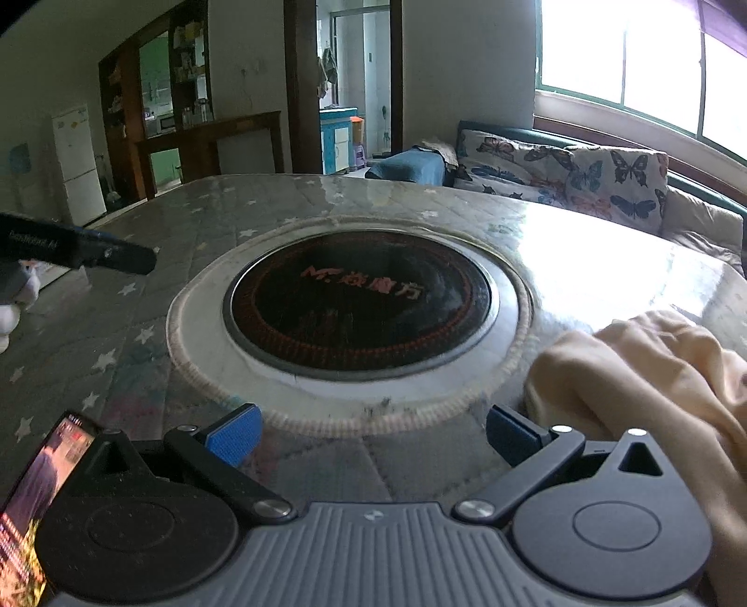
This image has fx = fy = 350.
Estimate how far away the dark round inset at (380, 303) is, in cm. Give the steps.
Real size: about 22.4 cm
Opposite edges: (224, 313), (497, 296)
Size in the image = sqrt((497 - 224)^2 + (313 - 296)^2) = 274 px
Distance from the camera = focal length * real size / size in the image = 350 * 22.4 / 274 = 28.6 cm
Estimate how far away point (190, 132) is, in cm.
157.7
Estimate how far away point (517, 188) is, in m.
1.448
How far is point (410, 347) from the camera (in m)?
0.228
